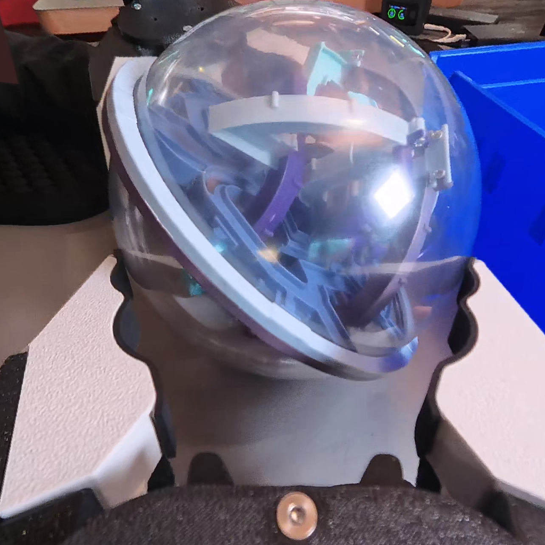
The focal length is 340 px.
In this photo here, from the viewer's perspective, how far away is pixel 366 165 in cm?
10.0

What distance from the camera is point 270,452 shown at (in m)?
0.168

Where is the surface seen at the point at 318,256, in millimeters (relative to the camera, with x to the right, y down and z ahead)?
(14, -4, 98)

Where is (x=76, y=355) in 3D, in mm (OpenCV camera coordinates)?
(-45, 19, 84)

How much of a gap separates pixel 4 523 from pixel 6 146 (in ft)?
1.232

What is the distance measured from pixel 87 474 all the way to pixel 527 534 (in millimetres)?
70

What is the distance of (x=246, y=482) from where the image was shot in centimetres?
16.0

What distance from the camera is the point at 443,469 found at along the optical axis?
0.067 metres

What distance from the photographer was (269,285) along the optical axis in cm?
9.2

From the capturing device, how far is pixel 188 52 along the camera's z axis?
114mm

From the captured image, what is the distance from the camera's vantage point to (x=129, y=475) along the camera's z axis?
2.58 inches

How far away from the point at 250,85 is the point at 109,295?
0.247ft

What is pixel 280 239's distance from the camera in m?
0.098

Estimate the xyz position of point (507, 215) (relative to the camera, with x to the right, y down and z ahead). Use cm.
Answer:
(14.3, -3.4, 19.6)

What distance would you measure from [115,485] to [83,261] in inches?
9.07

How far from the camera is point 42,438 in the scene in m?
0.066
